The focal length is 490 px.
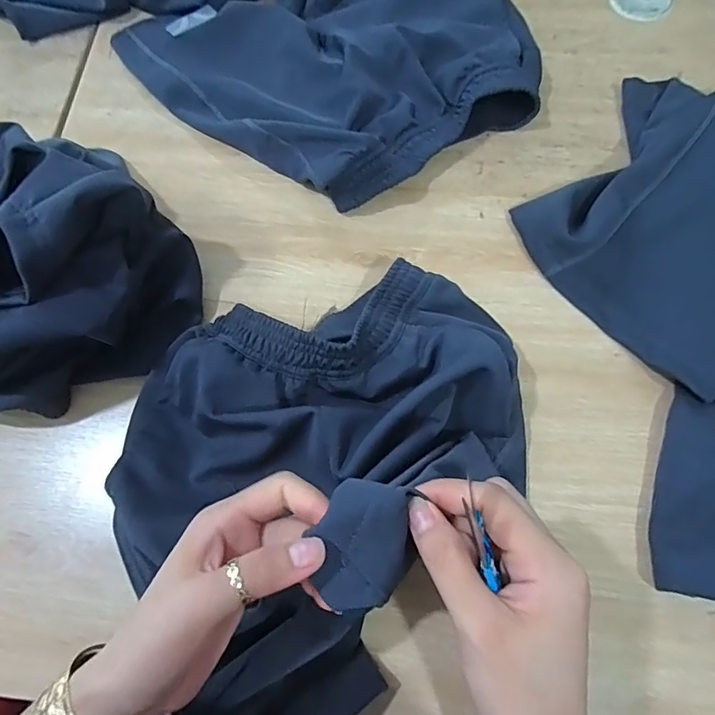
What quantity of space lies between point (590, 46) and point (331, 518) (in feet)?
1.820

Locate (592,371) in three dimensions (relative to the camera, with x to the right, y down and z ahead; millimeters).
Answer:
(188, 11, 405)

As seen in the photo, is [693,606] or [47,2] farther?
[47,2]

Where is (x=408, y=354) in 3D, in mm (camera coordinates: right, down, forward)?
(37, -3, 373)

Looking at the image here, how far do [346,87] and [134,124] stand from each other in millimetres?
219

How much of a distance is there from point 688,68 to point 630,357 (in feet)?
1.058

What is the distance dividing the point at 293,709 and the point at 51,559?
20.9cm

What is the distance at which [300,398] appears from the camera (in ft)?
1.205

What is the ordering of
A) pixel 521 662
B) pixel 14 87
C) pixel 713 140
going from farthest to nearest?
pixel 14 87, pixel 713 140, pixel 521 662

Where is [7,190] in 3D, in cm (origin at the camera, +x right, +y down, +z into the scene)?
(-23.2, -11.0, 30.9)

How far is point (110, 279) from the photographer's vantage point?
0.355 metres

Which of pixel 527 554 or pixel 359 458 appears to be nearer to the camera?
pixel 527 554

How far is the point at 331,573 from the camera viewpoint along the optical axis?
0.738 ft

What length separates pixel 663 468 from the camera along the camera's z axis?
14.65 inches

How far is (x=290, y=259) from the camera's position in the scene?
440mm

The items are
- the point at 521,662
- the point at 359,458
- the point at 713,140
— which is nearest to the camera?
the point at 521,662

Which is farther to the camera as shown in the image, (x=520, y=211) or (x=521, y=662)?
(x=520, y=211)

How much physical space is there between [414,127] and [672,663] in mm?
462

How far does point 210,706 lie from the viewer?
267 millimetres

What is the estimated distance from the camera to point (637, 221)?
1.381ft

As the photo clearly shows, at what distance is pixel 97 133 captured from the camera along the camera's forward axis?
1.559 feet

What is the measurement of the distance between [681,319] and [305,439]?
0.308 metres

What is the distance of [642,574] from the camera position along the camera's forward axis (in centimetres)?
35.6
